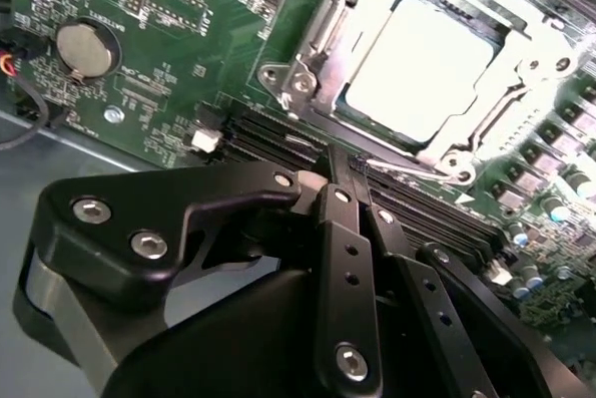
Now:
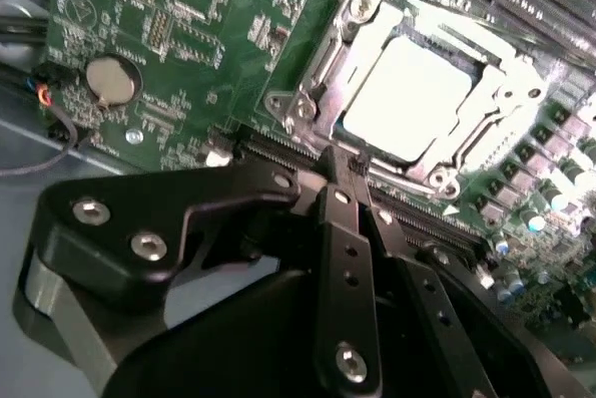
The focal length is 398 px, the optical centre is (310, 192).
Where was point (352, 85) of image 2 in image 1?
[356, 54]
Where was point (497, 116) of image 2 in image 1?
[520, 91]
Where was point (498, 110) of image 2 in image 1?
[521, 84]
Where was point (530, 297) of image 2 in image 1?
[548, 294]
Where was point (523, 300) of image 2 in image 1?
[541, 297]
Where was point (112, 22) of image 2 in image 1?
out of view
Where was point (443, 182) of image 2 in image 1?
[457, 167]
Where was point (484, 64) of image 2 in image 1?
[507, 29]
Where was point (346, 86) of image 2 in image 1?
[349, 55]
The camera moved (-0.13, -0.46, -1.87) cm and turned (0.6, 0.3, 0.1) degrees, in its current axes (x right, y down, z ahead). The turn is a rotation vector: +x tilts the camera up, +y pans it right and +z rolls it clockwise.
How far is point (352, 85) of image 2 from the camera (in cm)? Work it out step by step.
Match in image 1: (356, 54)
Lens distortion: small
Corrected for the turn = (356, 54) rotated by (-0.6, -0.3, -0.1) degrees = (353, 59)
Disparity in y = 59 - 85 = -26 px
Pixels from centre = 59 - 192 = -133 px
Depth = (focal length * move down - pixels from centre * move ahead) / disparity = (398 * (-0.46) - (-133) * (-1.87)) / (-26) = (-183.08 - 248.71) / (-26) = -431.79 / (-26) = 16.6 cm
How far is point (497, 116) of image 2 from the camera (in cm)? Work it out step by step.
Match in image 1: (520, 91)
Lens distortion: small
Corrected for the turn = (520, 91) rotated by (-0.6, -0.3, -0.1) degrees = (517, 95)
Disparity in y = 95 - 116 = -21 px
Pixels from centre = 95 - 192 = -97 px
Depth = (focal length * move down - pixels from centre * move ahead) / disparity = (398 * (-0.46) - (-97) * (-1.87)) / (-21) = (-183.08 - 181.39) / (-21) = -364.47 / (-21) = 17.4 cm
